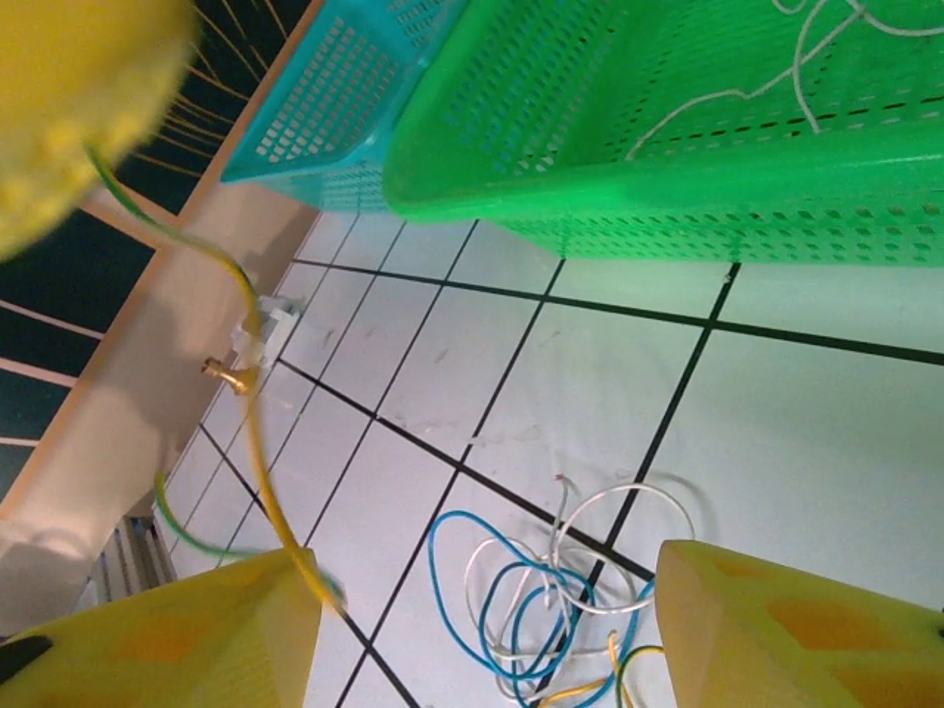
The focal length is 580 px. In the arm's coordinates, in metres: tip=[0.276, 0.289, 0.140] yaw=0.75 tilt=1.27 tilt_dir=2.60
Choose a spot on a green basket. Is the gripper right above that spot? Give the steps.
Green basket: at (516, 133)
Spot straight below the gripper: (781, 692)
Error right in the picture ≈ -0.031 m
Error up in the picture ≈ 0.268 m
Picture right, in the arm's axes = (cos(yaw), sin(yaw)) = (cos(0.75), sin(0.75)) = (0.732, 0.682)
Picture up, in the arm's axes = (-sin(yaw), cos(yaw)) = (-0.682, 0.732)
Move = error right · picture right + error up · picture up = -0.031 · (0.732, 0.682) + 0.268 · (-0.682, 0.732) = (-0.205, 0.175) m
New position = tip + move = (0.276, 0.289) + (-0.205, 0.175) = (0.071, 0.464) m
Length of the move = √((-0.205)² + 0.175²) = 0.270 m
Lined up (within 0.02 m)? 0.270 ≥ 0.02, so no
